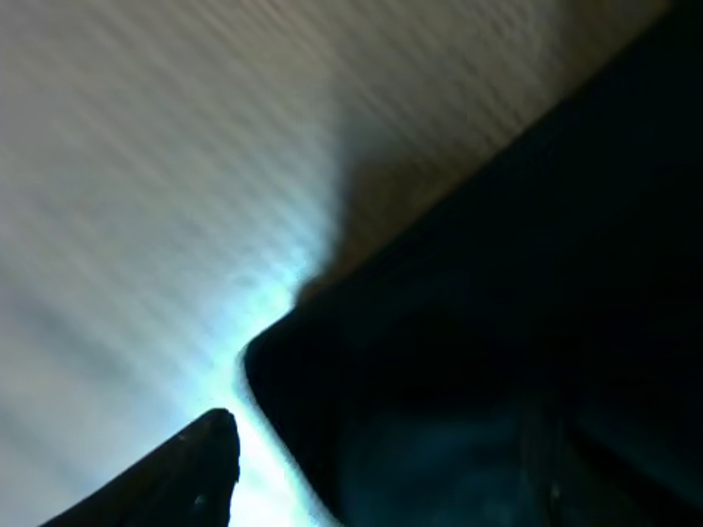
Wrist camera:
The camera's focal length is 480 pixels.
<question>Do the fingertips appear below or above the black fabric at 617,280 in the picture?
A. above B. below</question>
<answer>B. below</answer>
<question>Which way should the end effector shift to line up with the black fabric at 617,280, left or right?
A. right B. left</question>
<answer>A. right</answer>
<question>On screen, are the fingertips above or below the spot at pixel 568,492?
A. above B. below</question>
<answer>A. above</answer>
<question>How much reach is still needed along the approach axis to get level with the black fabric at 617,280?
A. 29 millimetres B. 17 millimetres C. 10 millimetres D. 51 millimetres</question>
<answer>A. 29 millimetres</answer>
